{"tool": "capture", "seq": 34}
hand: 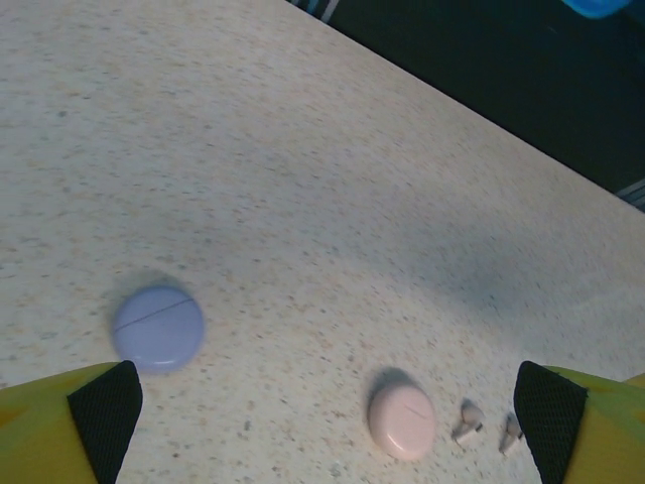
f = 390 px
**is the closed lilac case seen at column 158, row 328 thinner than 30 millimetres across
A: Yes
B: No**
B

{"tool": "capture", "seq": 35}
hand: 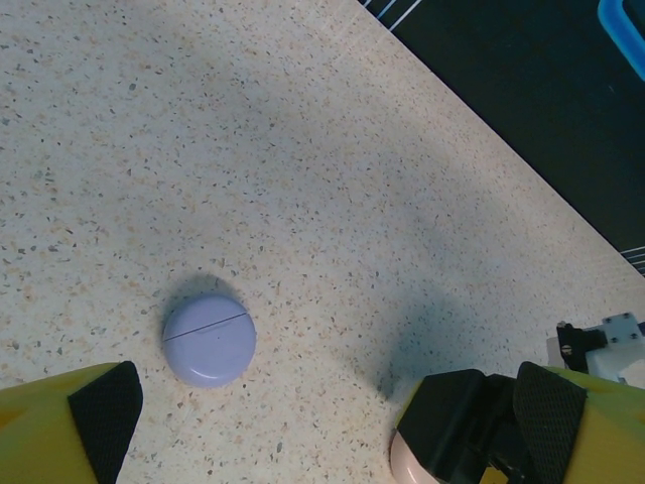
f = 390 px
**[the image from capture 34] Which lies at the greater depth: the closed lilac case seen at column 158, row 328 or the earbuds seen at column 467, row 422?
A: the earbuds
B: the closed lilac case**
A

